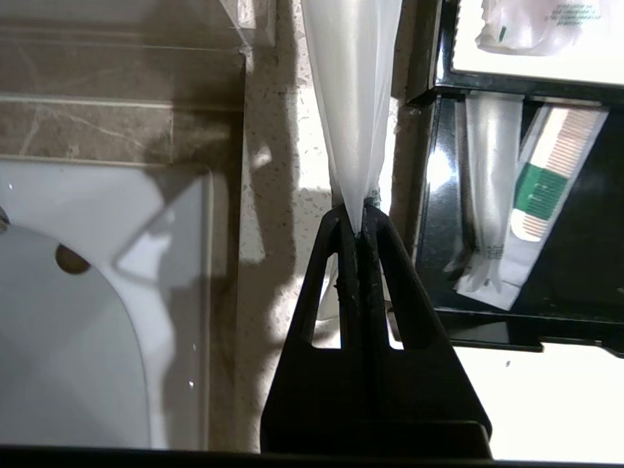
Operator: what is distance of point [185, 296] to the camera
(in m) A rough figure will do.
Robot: 0.53 m.
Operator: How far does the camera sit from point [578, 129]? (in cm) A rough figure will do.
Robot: 25 cm.
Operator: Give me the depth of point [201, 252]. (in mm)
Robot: 519 mm.
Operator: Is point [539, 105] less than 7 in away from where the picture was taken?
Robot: Nope.
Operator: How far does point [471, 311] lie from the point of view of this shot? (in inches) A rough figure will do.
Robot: 11 in.
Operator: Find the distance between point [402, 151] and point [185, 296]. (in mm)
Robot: 359 mm.
